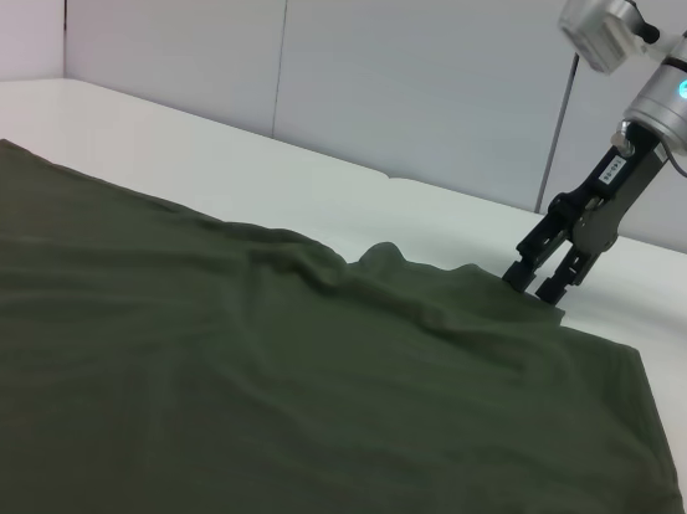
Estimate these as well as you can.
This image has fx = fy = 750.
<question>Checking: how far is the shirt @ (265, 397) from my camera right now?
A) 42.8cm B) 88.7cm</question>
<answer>A</answer>
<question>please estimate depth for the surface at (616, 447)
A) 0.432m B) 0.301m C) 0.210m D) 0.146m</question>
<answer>A</answer>
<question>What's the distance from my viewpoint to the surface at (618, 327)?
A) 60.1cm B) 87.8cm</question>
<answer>A</answer>
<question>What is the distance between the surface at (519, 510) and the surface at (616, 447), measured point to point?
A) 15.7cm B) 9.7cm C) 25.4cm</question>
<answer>B</answer>
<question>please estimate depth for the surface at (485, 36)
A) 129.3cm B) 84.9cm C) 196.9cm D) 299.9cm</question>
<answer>B</answer>
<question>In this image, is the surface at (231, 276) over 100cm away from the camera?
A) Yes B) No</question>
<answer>B</answer>
